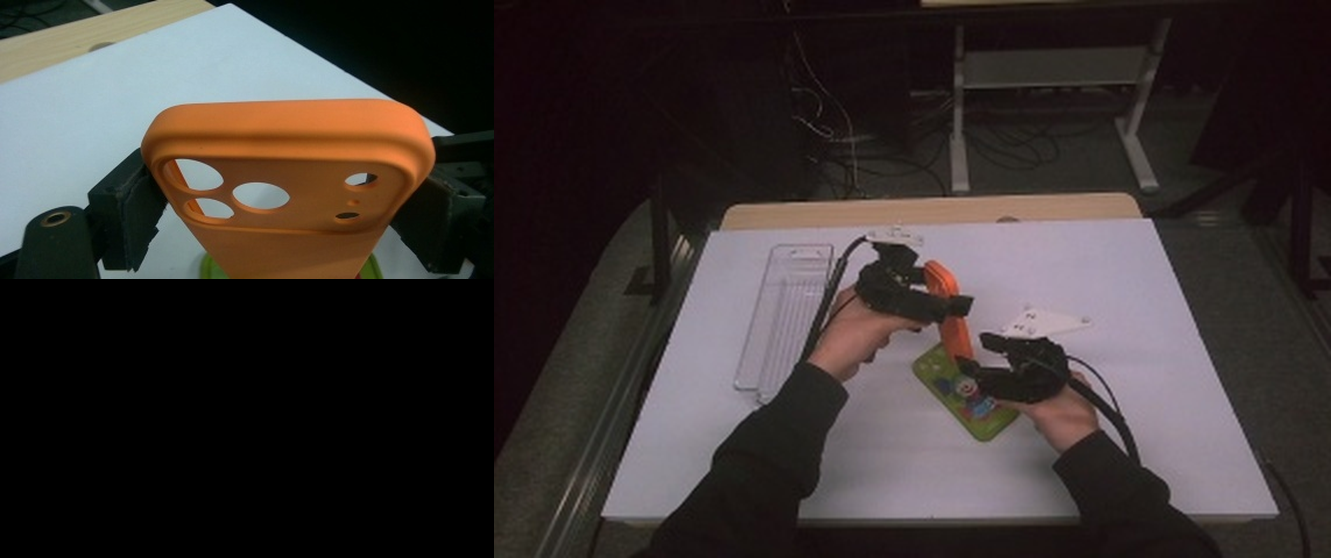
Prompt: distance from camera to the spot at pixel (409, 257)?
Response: roughly 242 mm

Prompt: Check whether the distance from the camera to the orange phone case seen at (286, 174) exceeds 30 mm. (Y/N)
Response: Y

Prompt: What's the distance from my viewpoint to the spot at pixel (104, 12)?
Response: roughly 1437 mm

